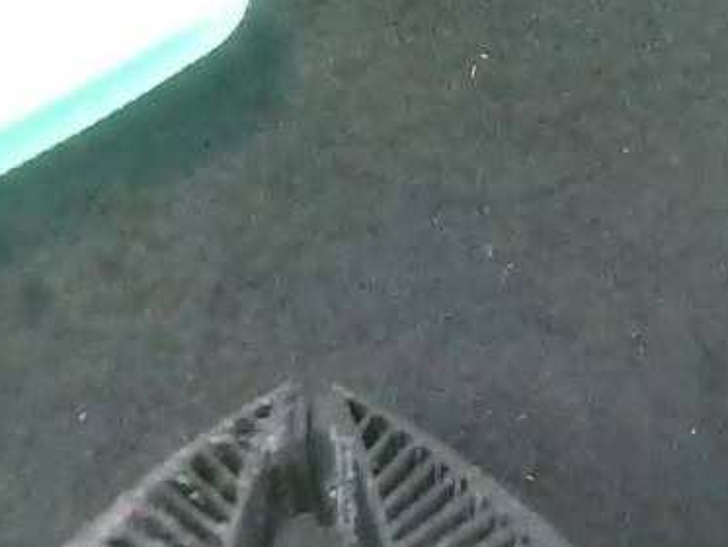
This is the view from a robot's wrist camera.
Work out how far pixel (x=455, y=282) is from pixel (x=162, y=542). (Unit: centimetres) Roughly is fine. roughly 9 cm
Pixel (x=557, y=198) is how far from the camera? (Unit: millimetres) About 194 mm from the camera.
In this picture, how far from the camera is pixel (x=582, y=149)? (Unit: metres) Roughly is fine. The camera is 0.20 m from pixel (x=582, y=149).
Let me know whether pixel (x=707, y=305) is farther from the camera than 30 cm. no
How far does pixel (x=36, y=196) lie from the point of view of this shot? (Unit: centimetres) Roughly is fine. 17 cm from the camera.
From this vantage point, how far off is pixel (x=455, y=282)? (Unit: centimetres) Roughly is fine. Looks like 18 cm.
